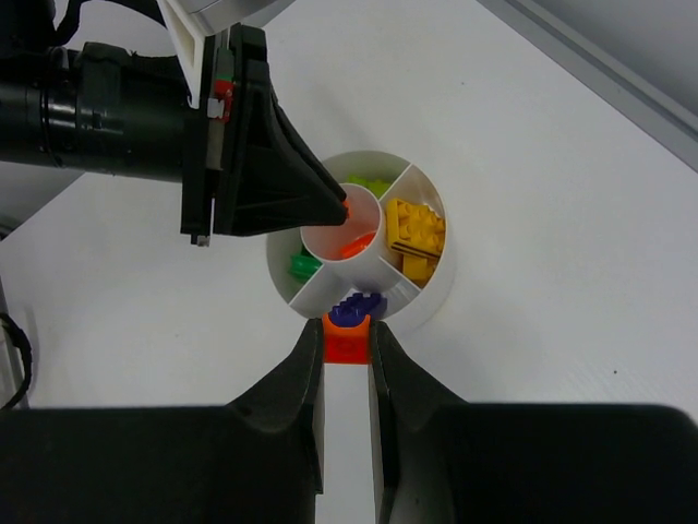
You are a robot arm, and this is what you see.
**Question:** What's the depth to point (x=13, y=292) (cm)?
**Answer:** 56.6

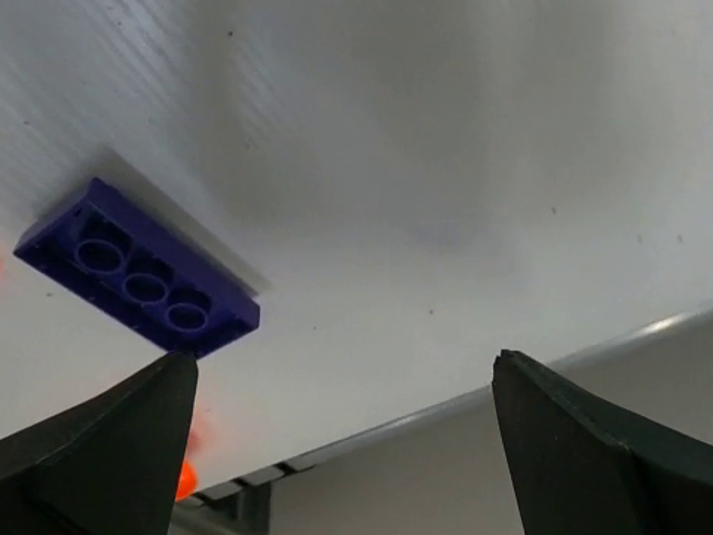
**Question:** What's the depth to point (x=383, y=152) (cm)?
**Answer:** 15.2

